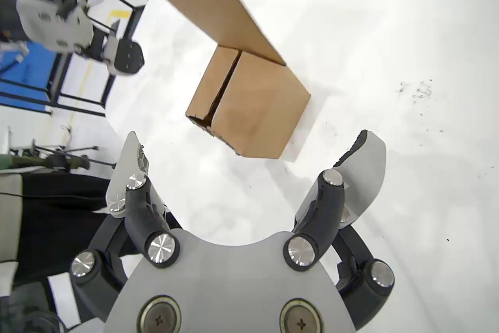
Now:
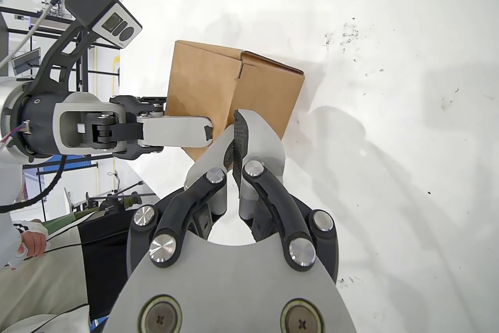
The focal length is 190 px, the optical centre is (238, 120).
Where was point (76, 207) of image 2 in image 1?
[15, 151]
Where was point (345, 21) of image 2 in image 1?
[423, 79]
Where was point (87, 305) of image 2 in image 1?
[14, 262]
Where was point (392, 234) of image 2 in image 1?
[409, 269]
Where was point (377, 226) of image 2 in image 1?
[398, 259]
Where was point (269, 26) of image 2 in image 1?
[344, 53]
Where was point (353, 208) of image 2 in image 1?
[380, 239]
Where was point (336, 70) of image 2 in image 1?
[402, 117]
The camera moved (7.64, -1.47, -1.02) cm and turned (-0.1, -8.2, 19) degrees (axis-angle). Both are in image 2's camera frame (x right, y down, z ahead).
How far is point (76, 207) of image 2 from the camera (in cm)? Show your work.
Match in image 1: (15, 151)
Lens distortion: too large to triangulate
Depth: about 233.5 cm
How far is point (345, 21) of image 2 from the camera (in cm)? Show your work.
Match in image 1: (423, 79)
Lens distortion: too large to triangulate
Depth: about 13.3 cm
